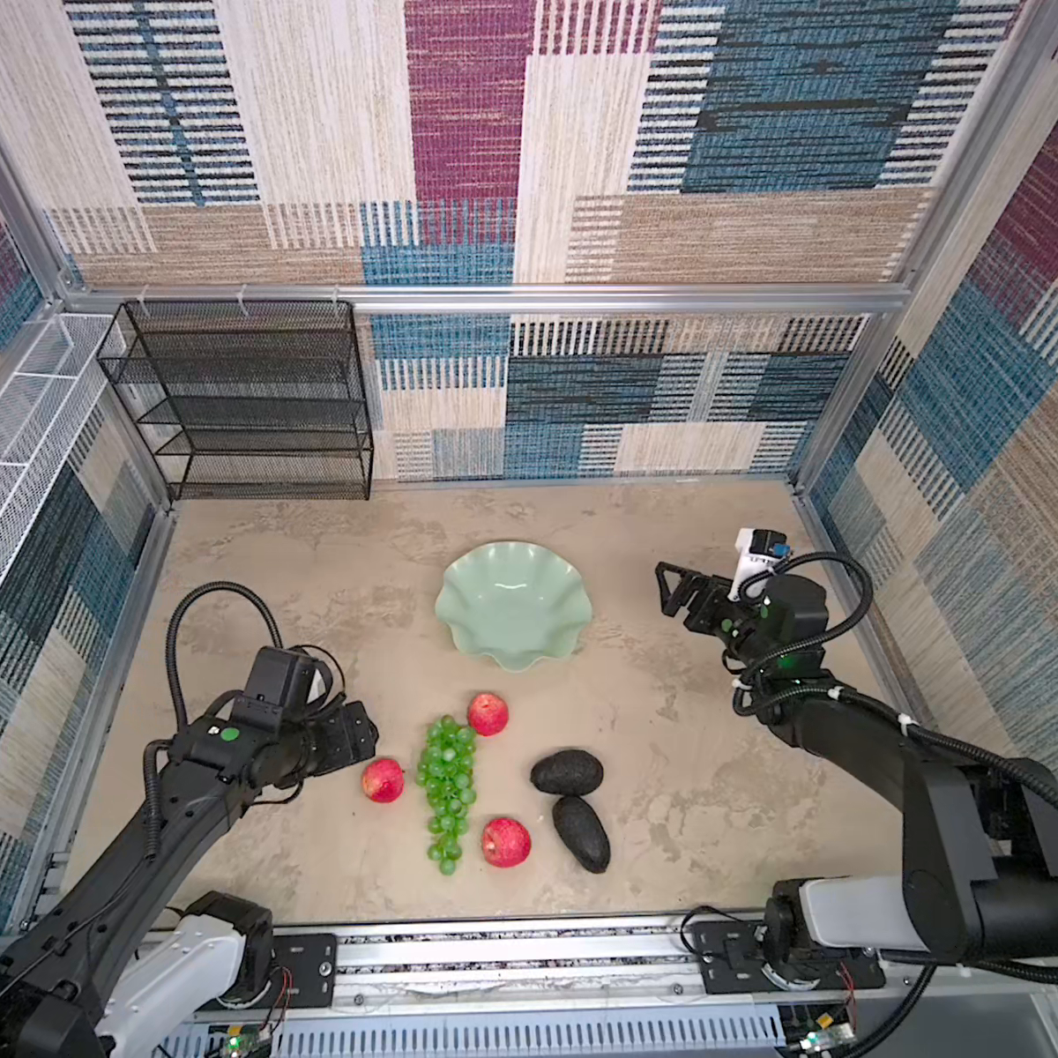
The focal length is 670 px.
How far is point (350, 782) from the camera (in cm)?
87.9
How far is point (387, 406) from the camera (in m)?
1.148
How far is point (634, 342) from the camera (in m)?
1.064
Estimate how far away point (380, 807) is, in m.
0.836
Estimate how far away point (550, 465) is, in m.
1.258
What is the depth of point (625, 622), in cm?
103.2
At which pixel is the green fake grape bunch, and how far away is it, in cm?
(447, 769), 85.1 cm
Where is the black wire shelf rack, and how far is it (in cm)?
(233, 400), 112.9 cm
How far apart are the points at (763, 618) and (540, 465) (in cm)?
61.0
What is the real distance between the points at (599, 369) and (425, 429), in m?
0.313
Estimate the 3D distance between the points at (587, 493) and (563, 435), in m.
0.121
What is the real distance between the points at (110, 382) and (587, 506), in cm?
77.5
